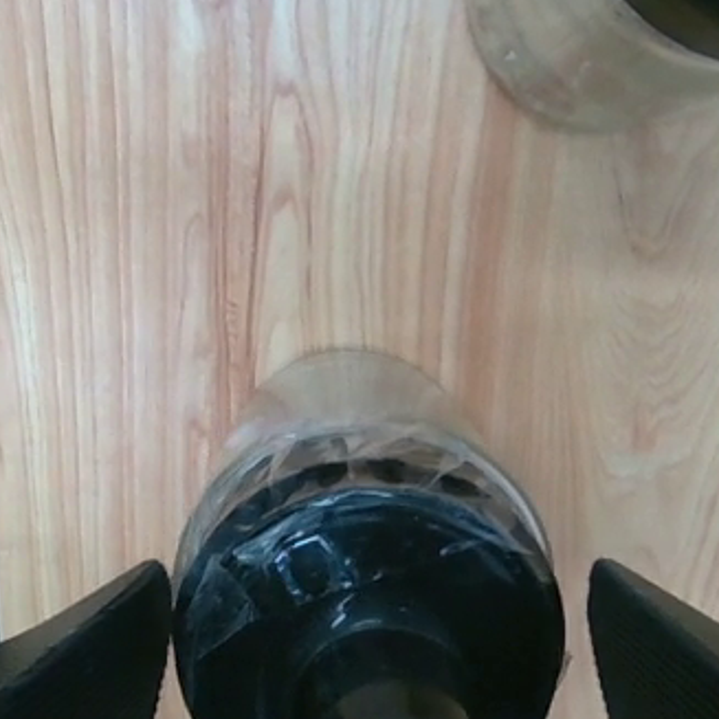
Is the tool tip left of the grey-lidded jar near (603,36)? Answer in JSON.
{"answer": true}
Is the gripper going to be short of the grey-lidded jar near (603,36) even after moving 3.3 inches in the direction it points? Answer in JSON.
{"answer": false}
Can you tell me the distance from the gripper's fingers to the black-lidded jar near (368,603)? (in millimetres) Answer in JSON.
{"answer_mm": 38}
